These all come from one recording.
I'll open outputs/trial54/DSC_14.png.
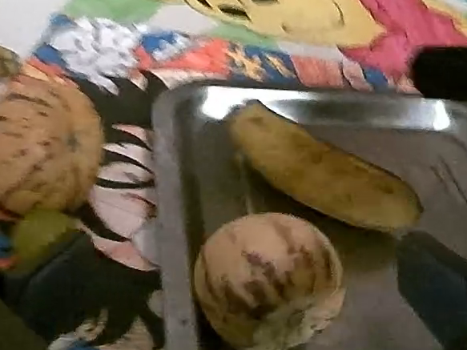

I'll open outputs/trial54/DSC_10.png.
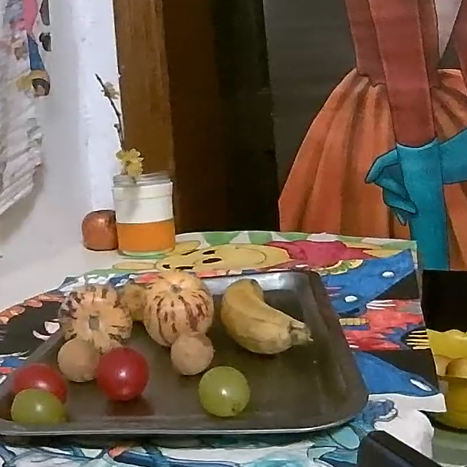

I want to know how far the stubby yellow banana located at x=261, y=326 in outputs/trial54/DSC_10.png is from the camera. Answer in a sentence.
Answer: I'd estimate 35.3 cm.
